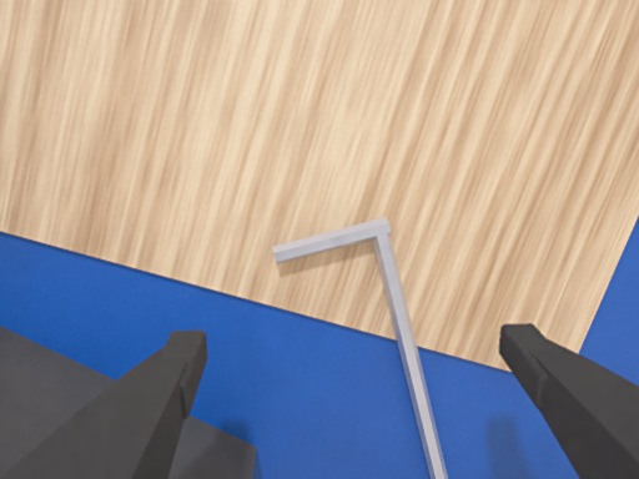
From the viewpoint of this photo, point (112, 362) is 14 cm away.
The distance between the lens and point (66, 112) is 13 cm.
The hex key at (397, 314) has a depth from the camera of 14 cm.
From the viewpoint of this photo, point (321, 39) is 13 cm away.
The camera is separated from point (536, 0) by 13 cm.
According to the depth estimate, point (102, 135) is 13 cm from the camera.
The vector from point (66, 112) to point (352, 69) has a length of 7 cm.
